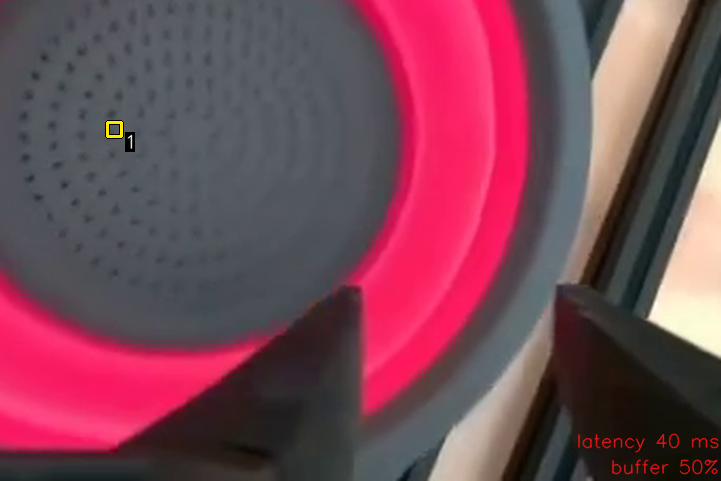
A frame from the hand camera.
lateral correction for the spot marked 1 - Left.
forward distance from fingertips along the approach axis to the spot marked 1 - 121 millimeters.
